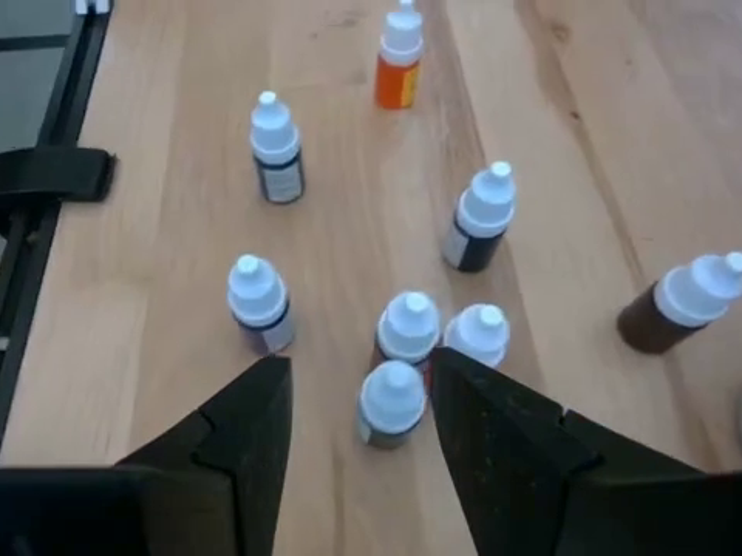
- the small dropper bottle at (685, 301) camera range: 15 cm
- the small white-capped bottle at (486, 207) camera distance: 16 cm
